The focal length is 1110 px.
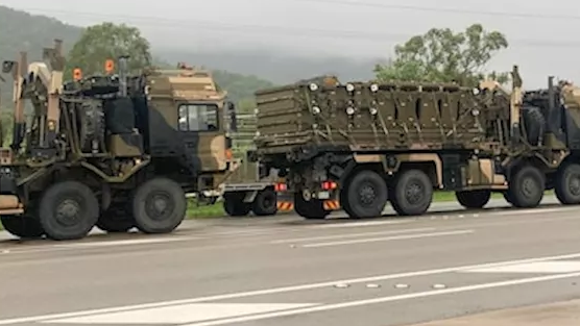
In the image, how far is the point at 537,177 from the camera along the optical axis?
1060 inches

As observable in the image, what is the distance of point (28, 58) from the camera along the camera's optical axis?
2130cm

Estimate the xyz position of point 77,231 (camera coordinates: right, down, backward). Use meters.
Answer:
(-3.73, 1.21, -20.25)

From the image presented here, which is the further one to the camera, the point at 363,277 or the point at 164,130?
the point at 164,130

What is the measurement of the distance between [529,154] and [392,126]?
432cm

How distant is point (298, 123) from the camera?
23.9m

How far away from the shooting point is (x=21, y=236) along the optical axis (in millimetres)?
21238

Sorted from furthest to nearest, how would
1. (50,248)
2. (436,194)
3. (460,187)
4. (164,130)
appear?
(436,194), (460,187), (164,130), (50,248)

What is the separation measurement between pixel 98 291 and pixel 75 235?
8785 mm

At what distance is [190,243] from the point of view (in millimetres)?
17812

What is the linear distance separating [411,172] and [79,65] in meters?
27.8

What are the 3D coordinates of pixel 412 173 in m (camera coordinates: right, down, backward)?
(2.70, 0.23, -24.40)

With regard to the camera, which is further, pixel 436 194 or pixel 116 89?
pixel 436 194

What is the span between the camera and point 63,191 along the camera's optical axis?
20.3 meters

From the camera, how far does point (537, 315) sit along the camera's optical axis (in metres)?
9.09

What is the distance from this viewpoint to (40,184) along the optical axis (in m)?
20.4

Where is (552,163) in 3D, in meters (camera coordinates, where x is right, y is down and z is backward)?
(6.46, 0.01, -27.00)

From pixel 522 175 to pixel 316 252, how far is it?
41.4ft

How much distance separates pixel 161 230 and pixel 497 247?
779 cm

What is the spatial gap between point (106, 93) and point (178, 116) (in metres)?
1.48

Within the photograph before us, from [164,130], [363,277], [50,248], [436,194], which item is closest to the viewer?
[363,277]

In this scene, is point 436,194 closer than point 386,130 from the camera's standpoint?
No

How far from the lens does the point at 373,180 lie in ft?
78.7
